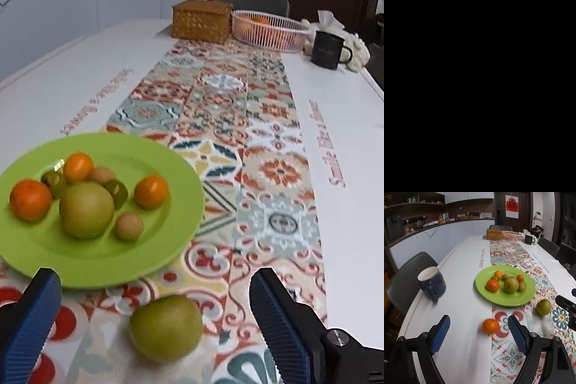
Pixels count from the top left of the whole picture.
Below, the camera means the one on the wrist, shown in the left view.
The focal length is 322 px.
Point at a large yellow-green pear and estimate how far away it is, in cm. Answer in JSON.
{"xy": [87, 210], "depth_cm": 26.5}
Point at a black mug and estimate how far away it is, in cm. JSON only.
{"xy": [329, 49], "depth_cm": 73.0}
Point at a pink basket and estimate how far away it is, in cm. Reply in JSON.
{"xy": [271, 30], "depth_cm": 79.0}
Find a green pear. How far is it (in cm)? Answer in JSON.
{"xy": [165, 327], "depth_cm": 18.5}
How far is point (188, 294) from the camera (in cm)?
25.2
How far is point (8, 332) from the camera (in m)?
0.074
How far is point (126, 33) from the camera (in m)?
0.903
